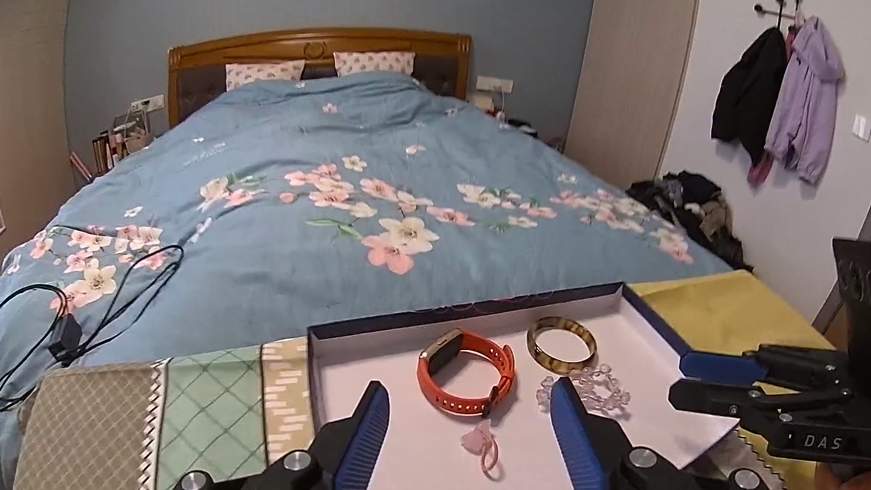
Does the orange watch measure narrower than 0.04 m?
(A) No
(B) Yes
A
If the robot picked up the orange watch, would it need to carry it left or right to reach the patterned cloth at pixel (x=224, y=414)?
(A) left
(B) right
A
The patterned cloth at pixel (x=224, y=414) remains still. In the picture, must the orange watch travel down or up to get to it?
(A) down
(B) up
A
